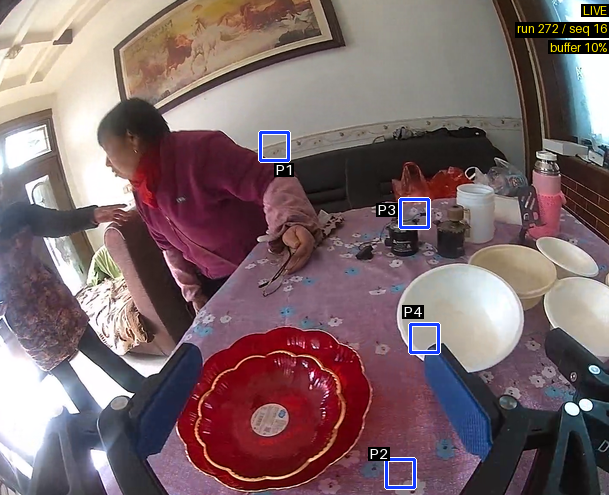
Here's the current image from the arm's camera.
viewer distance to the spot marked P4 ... 0.264 m
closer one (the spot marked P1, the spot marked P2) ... the spot marked P2
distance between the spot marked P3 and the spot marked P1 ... 1.374 m
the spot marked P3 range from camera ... 0.632 m
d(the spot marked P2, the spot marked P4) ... 0.152 m
